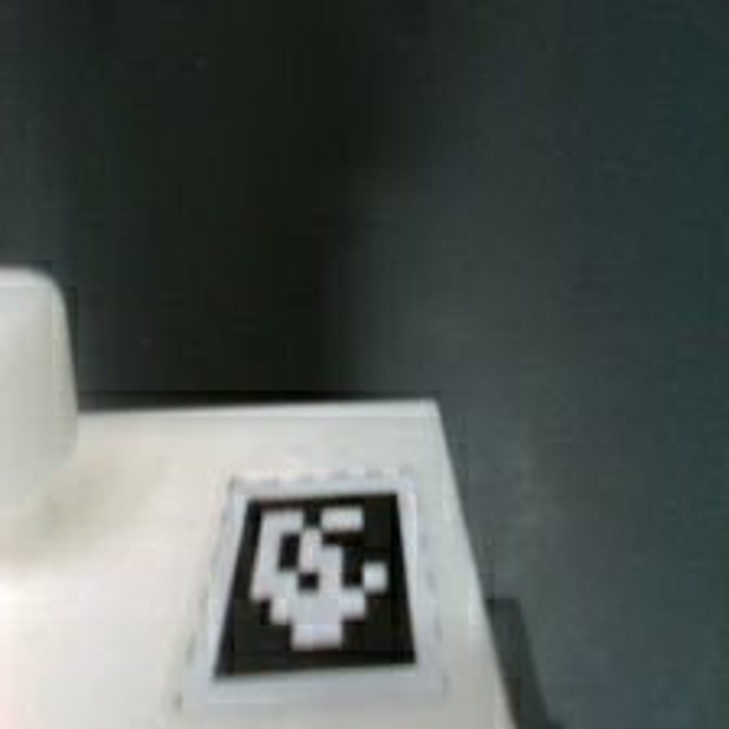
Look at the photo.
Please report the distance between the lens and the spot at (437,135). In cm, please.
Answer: roughly 11.9 centimeters
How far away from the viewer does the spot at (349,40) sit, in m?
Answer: roughly 0.114 meters
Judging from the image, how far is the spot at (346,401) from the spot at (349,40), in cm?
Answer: roughly 5.0 centimeters
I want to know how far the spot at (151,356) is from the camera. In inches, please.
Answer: roughly 5.0 inches
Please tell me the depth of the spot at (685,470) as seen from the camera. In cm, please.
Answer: roughly 14.3 centimeters
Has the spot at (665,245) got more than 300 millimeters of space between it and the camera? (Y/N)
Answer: N
